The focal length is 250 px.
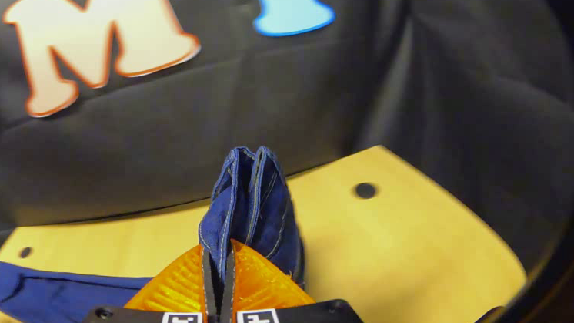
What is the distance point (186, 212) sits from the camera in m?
0.404

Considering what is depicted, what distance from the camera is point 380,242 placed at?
0.297 meters

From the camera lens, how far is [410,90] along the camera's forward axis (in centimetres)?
46.4

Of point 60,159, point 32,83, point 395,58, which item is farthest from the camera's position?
point 395,58

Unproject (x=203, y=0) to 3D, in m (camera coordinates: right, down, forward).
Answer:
(-0.100, -0.254, 0.260)

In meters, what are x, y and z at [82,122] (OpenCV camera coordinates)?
(-0.315, -0.064, 0.283)

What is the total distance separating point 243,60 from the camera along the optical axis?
32.6 cm

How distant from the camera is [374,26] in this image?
14.89 inches

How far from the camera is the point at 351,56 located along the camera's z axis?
38.8 centimetres

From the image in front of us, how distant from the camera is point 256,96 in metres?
0.362

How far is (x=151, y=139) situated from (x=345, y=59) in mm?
358

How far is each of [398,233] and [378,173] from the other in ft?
0.480

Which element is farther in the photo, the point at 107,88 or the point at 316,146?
the point at 316,146

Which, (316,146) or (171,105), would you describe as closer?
(171,105)

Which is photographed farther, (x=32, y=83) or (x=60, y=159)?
(x=60, y=159)

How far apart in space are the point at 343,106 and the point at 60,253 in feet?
2.076

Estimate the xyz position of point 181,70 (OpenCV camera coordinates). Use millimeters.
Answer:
(-143, -146, 302)

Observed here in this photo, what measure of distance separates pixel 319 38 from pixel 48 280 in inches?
26.06

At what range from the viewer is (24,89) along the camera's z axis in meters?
0.209

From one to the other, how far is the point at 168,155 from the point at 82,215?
26.7cm

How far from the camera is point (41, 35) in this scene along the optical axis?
0.182 m

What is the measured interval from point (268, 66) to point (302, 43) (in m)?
0.072

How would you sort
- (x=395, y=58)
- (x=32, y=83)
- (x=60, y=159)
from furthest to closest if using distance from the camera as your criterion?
1. (x=395, y=58)
2. (x=60, y=159)
3. (x=32, y=83)
